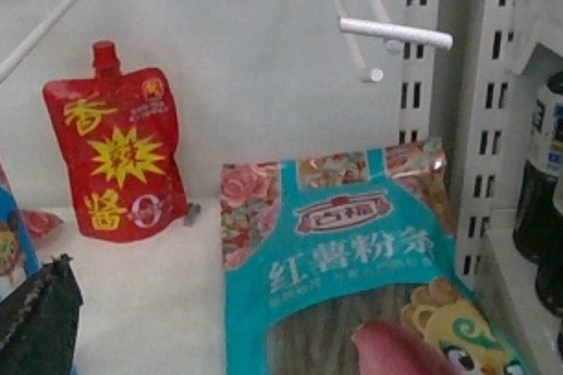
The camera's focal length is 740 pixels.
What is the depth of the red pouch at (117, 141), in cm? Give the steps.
Real size ≈ 9.4 cm
Endpoints: (63, 156), (177, 125)
Size in the image = √((177 − 63)² + (156 − 125)²) = 118 px
Distance from the camera = focal length × real size / size in the image = 740 × 9.4 / 118 = 58.9 cm
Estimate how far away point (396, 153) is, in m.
0.671
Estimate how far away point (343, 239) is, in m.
0.561
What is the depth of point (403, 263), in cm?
52.5
